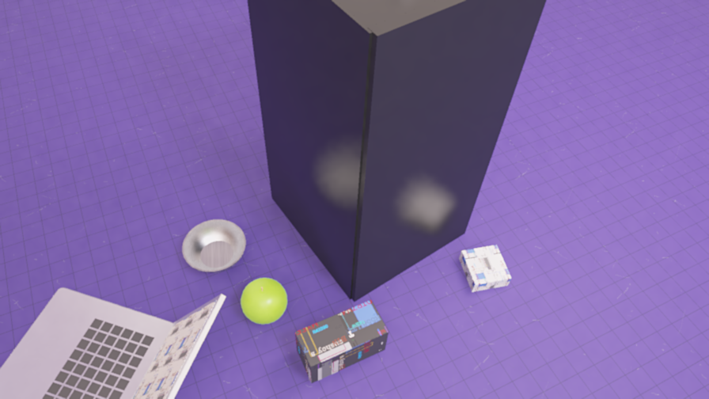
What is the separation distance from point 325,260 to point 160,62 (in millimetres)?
716

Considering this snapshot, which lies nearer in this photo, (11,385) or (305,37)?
(305,37)

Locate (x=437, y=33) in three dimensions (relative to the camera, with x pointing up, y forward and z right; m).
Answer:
(0.179, 0.598, 0.089)

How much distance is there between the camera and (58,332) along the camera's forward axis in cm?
91.3

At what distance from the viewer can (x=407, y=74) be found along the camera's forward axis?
61.6 centimetres

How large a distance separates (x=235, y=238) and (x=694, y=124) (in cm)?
109.0

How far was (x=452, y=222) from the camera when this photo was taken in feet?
3.295

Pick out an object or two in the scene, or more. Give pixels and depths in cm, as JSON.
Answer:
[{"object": "box", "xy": [341, 340], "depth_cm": 86.0}, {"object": "bowl", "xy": [214, 246], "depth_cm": 103.7}]

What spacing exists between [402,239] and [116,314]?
1.639 ft

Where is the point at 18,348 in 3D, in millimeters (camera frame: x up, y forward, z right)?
(-241, 893, -543)

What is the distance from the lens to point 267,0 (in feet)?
2.340

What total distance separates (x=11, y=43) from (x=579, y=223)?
1.412 m

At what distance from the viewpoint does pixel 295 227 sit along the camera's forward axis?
107.0cm

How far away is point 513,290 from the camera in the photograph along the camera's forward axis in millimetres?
1010

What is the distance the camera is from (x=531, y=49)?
145.9cm

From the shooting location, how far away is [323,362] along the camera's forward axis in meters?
0.845

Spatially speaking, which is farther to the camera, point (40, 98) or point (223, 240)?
point (40, 98)

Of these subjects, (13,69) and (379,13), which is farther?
(13,69)
